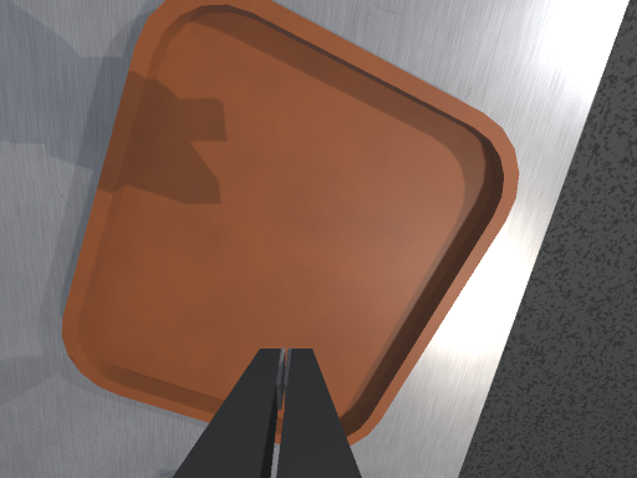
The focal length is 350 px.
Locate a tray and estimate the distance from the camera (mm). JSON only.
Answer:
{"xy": [278, 213], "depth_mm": 195}

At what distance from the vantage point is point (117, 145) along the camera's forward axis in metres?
0.169

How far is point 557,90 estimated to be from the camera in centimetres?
18.4

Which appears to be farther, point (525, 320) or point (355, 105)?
point (525, 320)

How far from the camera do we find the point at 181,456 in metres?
0.251

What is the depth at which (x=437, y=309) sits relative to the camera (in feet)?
0.674

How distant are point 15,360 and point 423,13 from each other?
0.309 metres

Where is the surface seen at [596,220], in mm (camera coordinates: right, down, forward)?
(699, -45, 882)

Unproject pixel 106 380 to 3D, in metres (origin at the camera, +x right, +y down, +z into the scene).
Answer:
(-0.128, 0.085, 0.211)

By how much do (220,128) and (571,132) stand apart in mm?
188

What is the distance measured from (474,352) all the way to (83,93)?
272 millimetres

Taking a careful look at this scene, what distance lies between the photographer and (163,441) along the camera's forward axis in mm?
246

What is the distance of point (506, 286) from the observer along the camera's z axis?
219 mm

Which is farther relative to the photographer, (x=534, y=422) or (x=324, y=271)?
(x=534, y=422)

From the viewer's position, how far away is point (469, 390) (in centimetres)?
24.3

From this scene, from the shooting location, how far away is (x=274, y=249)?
20.1 centimetres

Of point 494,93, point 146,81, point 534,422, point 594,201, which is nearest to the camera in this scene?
point 146,81

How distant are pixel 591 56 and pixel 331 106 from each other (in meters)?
0.135
